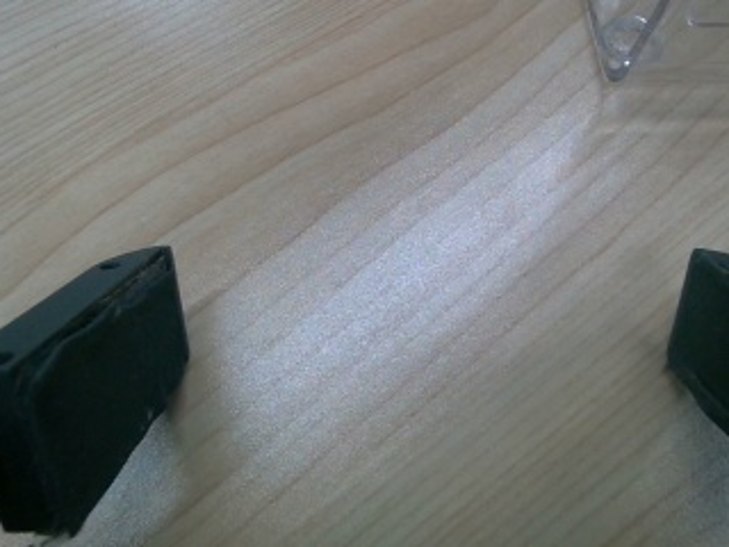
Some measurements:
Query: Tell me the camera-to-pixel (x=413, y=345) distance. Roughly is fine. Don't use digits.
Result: ten centimetres
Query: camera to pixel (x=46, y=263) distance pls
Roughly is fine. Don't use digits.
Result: eleven centimetres
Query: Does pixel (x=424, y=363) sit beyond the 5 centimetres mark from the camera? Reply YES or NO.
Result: YES
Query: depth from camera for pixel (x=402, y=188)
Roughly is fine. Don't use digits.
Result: eleven centimetres
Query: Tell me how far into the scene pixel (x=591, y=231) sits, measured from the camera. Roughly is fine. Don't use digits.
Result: eleven centimetres
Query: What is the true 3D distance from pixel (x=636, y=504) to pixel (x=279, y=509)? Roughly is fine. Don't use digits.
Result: six centimetres
